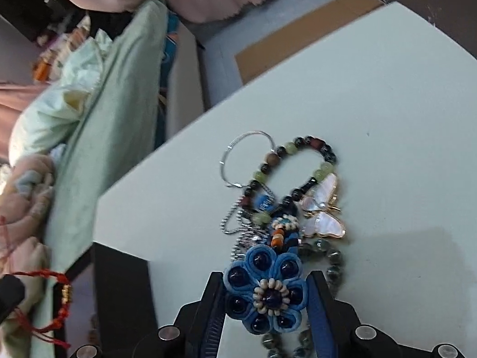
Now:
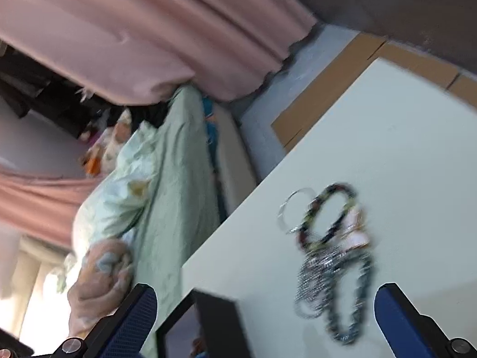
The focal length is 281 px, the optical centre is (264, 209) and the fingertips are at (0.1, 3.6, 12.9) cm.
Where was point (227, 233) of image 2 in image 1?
[156, 169]
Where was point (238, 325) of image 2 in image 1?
[148, 294]
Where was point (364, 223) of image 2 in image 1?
[339, 203]
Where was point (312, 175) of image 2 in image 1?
[271, 119]
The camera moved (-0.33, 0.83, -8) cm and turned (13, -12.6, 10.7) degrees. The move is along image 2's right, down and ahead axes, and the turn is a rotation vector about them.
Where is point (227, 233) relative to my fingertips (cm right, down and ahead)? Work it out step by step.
In image 1: (156, 169)
Lens distortion: small
With the camera's turn undone = (156, 169) rotated by (-13, 12.6, -10.7) degrees = (223, 247)
Disparity in y = 247 − 233 = 14 px
Pixels from centre = 247 − 209 = 38 px
Depth = (focal length × move down − pixels from centre × move ahead) / disparity = (281 × 0.83 − 38 × (-8)) / 14 = (233.23 − (-304)) / 14 = 537.23 / 14 = 38.4 cm
Right of the camera = (x − centre x) × depth / focal length = (227 − 264) × 38.4 / 281 = -5.1 cm
Down from the camera = (y − centre y) × depth / focal length = (233 − 209) × 38.4 / 281 = 3.3 cm
From the fingertips = (right, down, depth) − fingertips = (-5.1, 3.3, 38.4) − (0.1, 3.6, 12.9) = (-5.2, -0.3, 25.5) cm
Is that point where the fingertips would close? no
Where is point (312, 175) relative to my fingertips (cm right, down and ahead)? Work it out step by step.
In image 1: (271, 119)
Lens distortion: too large to triangulate
Depth by eye ≈ 30.4 cm
Right of the camera ≈ 5.4 cm
Down from the camera ≈ -3.7 cm
From the fingertips = (right, down, depth) − fingertips = (5.4, -3.7, 30.4) − (0.1, 3.6, 12.9) = (5.3, -7.3, 17.5) cm
Is that point where the fingertips would close? no
